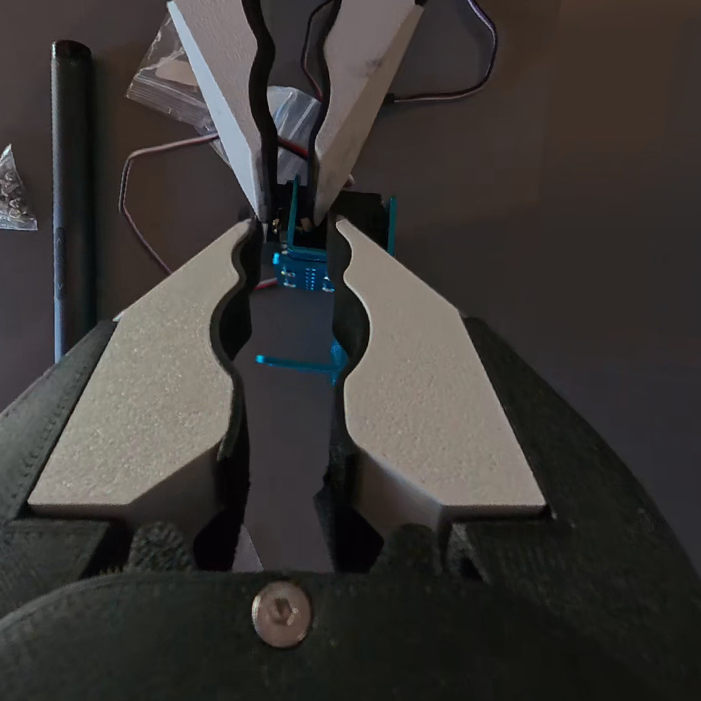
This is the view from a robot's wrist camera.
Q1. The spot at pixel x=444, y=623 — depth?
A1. around 5.6 cm

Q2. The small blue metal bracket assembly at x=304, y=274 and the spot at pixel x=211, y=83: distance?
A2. around 6.3 cm

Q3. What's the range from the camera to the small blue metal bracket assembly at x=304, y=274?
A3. around 15.6 cm

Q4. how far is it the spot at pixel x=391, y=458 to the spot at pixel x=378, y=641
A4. around 2.4 cm

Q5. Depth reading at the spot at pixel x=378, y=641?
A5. around 5.4 cm

